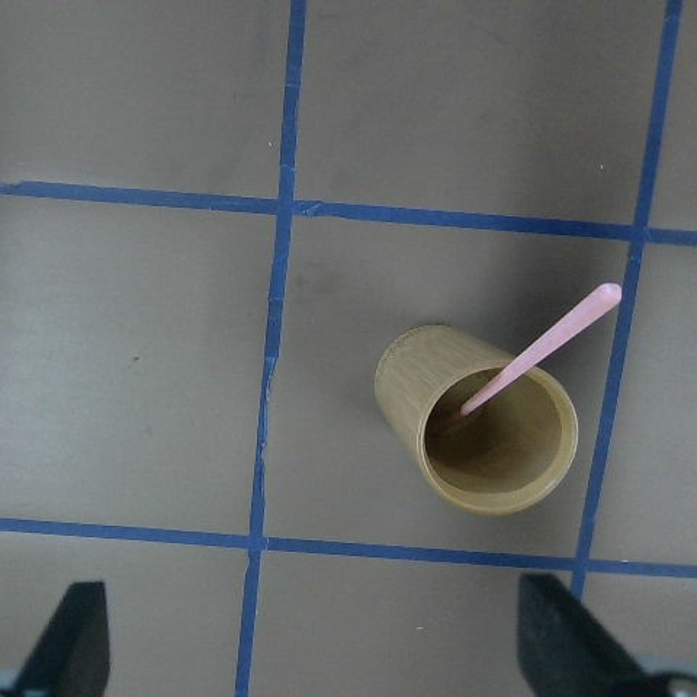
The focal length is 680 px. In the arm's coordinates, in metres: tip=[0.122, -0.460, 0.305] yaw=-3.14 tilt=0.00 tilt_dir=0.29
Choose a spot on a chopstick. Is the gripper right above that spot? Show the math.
Chopstick: pixel (546, 346)
Spot straight below the gripper: (278, 381)
Offset right in the picture ~ 0.113 m
Offset up in the picture ~ 0.041 m
Picture right, in the arm's axes = (cos(yaw), sin(yaw)) = (cos(-3.14), sin(-3.14)) = (-1.000, -0.002)
Picture up, in the arm's axes = (-sin(yaw), cos(yaw)) = (0.002, -1.000)
Move = offset right * picture right + offset up * picture up = 0.113 * (-1.000, -0.002) + 0.041 * (0.002, -1.000) = (-0.113, -0.041) m
Target = tip + move = (0.122, -0.460) + (-0.113, -0.041) = (0.009, -0.501) m
Length of the move = sqrt((-0.113)**2 + (-0.041)**2) = 0.120 m
Lined up (within 0.02 m)? 0.120 >= 0.02, so no
